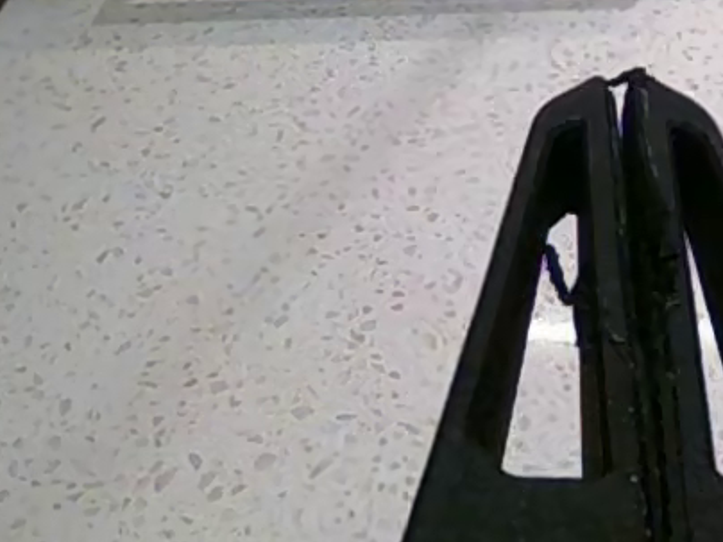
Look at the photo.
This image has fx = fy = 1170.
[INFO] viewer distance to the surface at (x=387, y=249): 371 mm.
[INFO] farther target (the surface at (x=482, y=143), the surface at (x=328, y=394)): The surface at (x=482, y=143).
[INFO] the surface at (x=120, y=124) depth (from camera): 437 mm.
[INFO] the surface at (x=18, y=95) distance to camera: 459 mm.
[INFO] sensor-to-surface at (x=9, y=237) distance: 406 mm.
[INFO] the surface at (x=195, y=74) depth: 452 mm.
